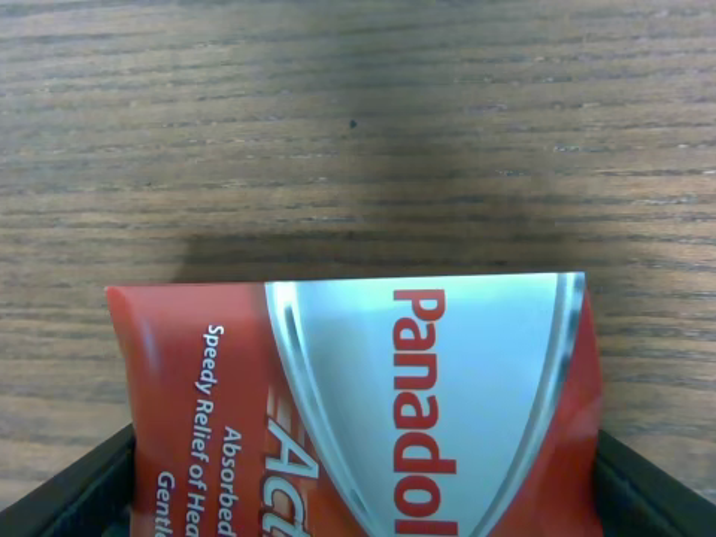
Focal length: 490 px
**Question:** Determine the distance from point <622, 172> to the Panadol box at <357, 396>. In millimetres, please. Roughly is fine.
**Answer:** 89

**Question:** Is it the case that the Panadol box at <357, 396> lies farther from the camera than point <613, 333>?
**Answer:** no

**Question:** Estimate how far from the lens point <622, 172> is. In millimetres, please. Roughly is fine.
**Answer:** 118

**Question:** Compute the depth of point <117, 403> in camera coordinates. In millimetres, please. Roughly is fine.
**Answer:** 118

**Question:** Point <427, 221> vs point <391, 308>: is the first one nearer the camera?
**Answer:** no

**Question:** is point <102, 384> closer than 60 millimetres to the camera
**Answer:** no

